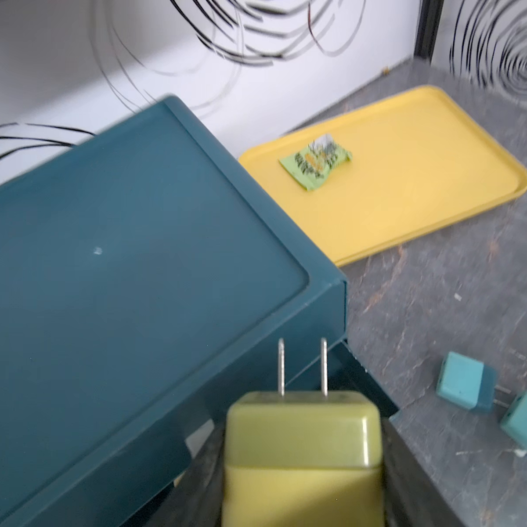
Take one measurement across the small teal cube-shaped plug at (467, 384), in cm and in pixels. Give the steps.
Real size ≈ 4.5 cm
Edge pixels: (460, 406), (476, 360)
Size in pixels = √((476 - 460)² + (406 - 360)²) = 49 px
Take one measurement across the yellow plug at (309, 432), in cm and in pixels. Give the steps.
Real size ≈ 4.0 cm
Edge pixels: (225, 432), (380, 432)
Size in pixels = 380 - 225 = 155 px
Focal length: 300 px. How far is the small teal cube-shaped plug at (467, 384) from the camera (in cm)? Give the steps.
Distance from the camera = focal length × real size / size in pixels = 300 × 4.5 / 49 = 27.6 cm
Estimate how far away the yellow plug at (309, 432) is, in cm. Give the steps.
Distance from the camera = focal length × real size / size in pixels = 300 × 4.0 / 155 = 7.7 cm
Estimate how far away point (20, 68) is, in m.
0.334
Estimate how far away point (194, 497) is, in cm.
6.3
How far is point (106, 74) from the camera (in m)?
0.379
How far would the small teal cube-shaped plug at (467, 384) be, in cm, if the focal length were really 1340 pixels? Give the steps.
Distance from the camera = focal length × real size / size in pixels = 1340 × 4.5 / 49 = 123.1 cm
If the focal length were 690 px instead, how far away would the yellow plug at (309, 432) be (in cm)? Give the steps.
Distance from the camera = focal length × real size / size in pixels = 690 × 4.0 / 155 = 17.8 cm
